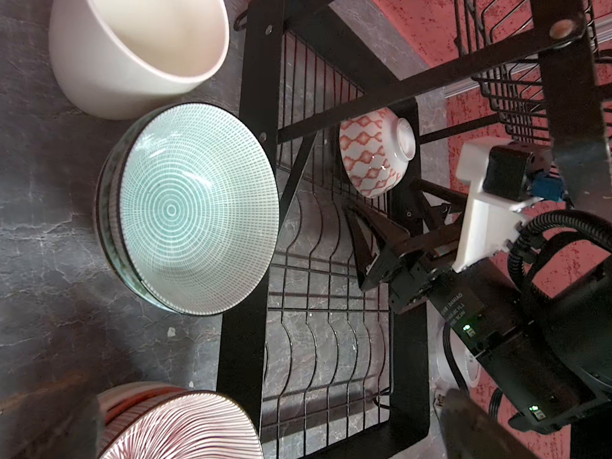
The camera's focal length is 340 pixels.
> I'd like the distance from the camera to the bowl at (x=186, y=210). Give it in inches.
Maybe 9.3 in.
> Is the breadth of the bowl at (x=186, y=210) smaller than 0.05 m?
No
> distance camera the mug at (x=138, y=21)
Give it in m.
0.227 m, roughly.
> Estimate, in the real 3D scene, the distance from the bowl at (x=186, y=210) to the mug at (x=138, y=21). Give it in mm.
Around 122 mm.
